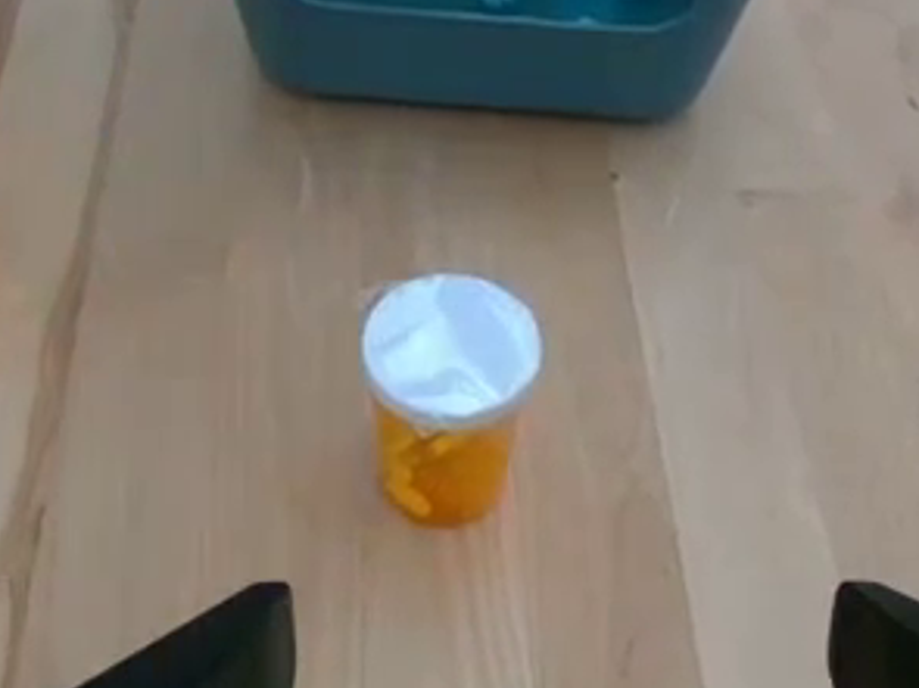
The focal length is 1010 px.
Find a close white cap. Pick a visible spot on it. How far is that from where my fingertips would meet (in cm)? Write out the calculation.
Where the fingertips would meet: at (559, 617), depth ≈ 10.9 cm
Close white cap: at (447, 334), depth ≈ 25.3 cm
Ahead = object depth - fingertip depth = 25.3 - 10.9 = 14.4 cm
Right of the fingertips ≈ -1.4 cm
Down from the fingertips ≈ -4.6 cm
Total distance = sqrt(ahead^2 + right^2 + down^2) = sqrt(14.4^2 + (-1.4)^2 + (-4.6)^2) = 15.2 cm
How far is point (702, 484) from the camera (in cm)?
31.2
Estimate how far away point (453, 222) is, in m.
0.363
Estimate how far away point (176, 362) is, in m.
0.324
